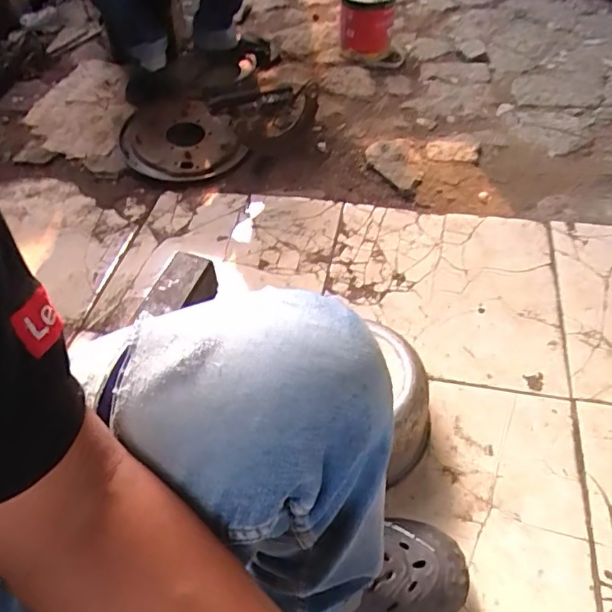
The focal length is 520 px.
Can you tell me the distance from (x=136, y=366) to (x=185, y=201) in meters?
0.836

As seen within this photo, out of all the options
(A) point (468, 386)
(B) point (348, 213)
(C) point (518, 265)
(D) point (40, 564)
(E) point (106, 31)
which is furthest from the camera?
(E) point (106, 31)

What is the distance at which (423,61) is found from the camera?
1314 mm

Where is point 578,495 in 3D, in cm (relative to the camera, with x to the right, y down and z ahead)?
(35.8, 25.0, 68.5)

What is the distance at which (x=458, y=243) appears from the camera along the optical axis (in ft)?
3.269

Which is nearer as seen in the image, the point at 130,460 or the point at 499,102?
the point at 130,460

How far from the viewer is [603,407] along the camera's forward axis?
2.516 feet

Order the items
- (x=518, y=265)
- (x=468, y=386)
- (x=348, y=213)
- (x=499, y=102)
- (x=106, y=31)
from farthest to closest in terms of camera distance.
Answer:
1. (x=106, y=31)
2. (x=499, y=102)
3. (x=348, y=213)
4. (x=518, y=265)
5. (x=468, y=386)

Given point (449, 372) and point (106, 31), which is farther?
point (106, 31)

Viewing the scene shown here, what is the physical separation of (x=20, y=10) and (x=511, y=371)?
5.207 feet

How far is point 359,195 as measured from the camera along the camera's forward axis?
1121mm

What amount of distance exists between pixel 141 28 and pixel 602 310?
3.598 feet

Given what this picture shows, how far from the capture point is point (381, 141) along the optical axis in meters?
1.147

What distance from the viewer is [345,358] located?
28.7 cm

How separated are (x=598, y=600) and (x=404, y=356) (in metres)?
0.359

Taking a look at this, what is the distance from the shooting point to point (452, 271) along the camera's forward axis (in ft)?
3.123

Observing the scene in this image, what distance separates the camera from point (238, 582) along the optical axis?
0.293 m

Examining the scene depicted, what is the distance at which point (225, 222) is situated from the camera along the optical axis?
3.463 ft

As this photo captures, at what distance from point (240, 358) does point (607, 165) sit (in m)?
1.111

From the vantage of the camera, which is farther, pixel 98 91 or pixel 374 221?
pixel 98 91

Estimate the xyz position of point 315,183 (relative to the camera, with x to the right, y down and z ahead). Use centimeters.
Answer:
(2.0, -25.7, 109.6)

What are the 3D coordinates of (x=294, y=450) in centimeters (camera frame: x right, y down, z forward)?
(-0.6, 7.8, 28.1)

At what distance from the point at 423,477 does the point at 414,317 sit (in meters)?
0.284
